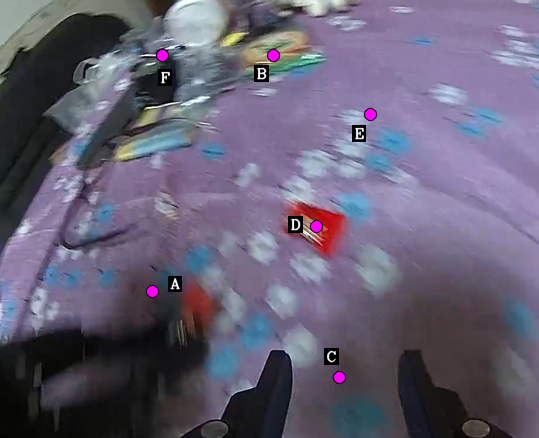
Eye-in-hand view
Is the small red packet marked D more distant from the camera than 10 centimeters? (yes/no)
yes
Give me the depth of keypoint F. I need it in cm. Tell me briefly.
Approximately 39.2 centimeters.
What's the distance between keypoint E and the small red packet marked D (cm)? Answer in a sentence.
I get 11.4 centimeters.
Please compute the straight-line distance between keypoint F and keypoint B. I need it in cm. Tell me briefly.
Around 13.6 centimeters, point to point.
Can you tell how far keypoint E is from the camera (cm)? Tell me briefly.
Around 27.8 centimeters.
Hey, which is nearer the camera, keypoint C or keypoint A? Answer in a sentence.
Pretty sure it's keypoint C.
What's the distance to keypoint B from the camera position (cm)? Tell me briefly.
Depth: 36.5 centimeters.
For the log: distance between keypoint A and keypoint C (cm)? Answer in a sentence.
They're about 15.6 centimeters apart.
